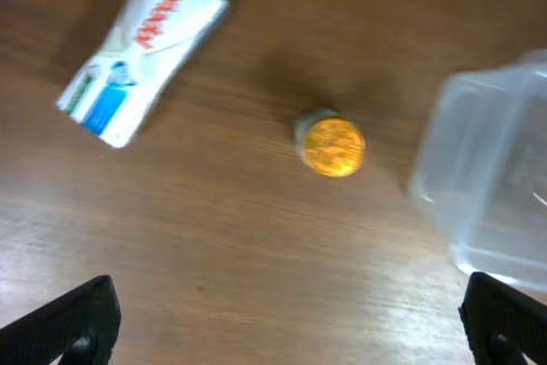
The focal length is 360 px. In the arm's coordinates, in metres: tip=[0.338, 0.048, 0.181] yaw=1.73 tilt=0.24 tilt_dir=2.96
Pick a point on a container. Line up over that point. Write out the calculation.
Container: pixel (529, 176)
Spot straight below the gripper: (273, 154)
Error right in the image: about 0.223 m
Error up in the image: about -0.022 m
Image right, in the arm's axes = (cos(yaw), sin(yaw)) = (cos(1.73), sin(1.73)) = (-0.159, 0.987)
Image up, in the arm's axes = (-sin(yaw), cos(yaw)) = (-0.987, -0.159)
Move = error right * image right + error up * image up = 0.223 * (-0.159, 0.987) + (-0.022) * (-0.987, -0.159) = (-0.014, 0.224) m
Goal = tip + move = (0.338, 0.048) + (-0.014, 0.224) = (0.324, 0.272) m
Distance to move = sqrt((-0.014)^2 + 0.224^2) = 0.224 m
Lined up to begin with (within 0.02 m)? 0.224 >= 0.02, so no
